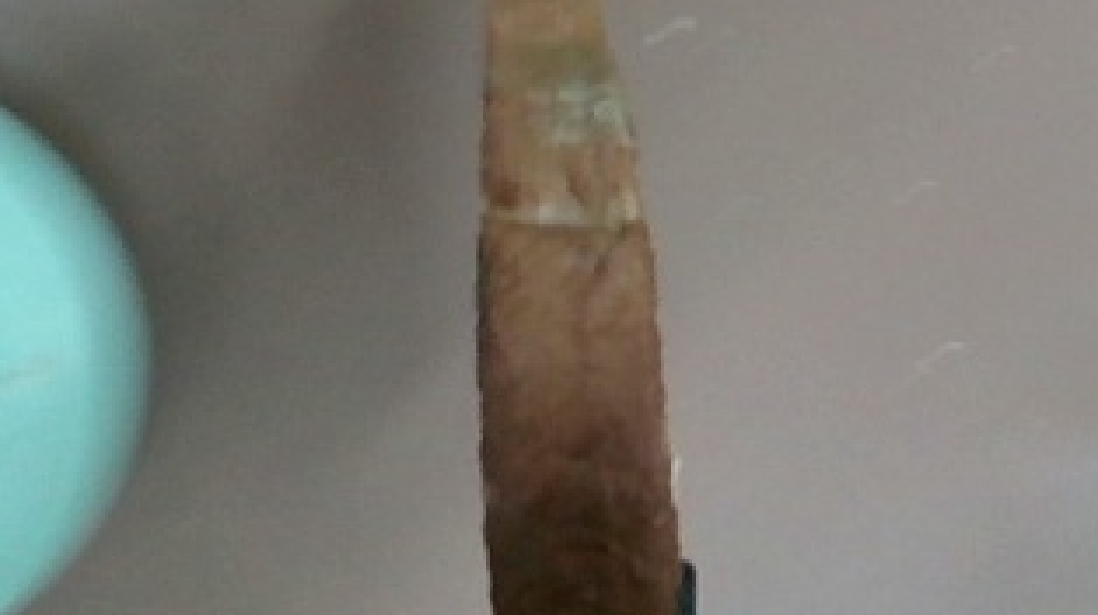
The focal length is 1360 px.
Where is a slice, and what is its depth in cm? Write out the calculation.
Position in the image: (582, 518)
Endpoints: (481, 344), (655, 330)
Size in pixels = sqrt((655 - 481)^2 + (344 - 330)^2) = 175 px
Physical size: about 1.5 cm
Distance = focal length * physical size / size in pixels = 1360 * 1.5 / 175 = 11.7 cm
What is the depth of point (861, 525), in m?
0.564
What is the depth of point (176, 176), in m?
0.419
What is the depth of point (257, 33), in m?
0.419
